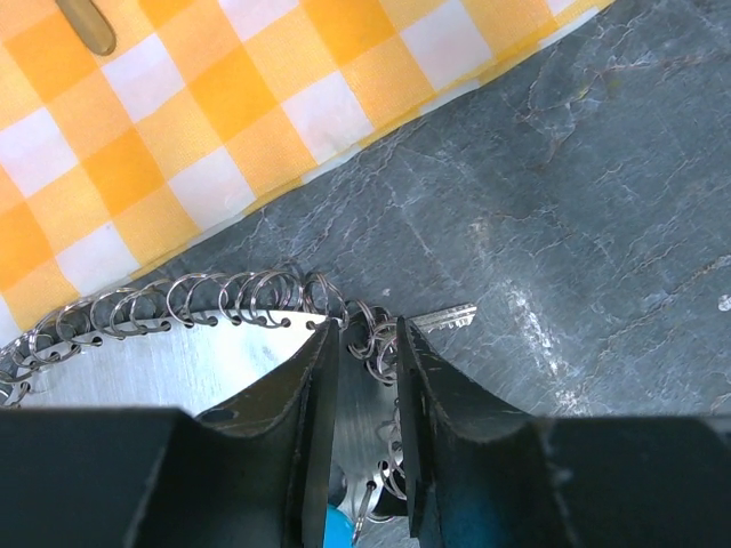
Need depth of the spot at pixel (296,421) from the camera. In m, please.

0.074 m

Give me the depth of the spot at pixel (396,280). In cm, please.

17.7 cm

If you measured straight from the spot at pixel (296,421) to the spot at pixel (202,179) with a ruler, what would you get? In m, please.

0.120 m

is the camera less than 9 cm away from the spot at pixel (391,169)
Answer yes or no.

no

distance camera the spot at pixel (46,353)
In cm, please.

17.9 cm

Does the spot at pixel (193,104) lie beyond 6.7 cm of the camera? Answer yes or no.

yes

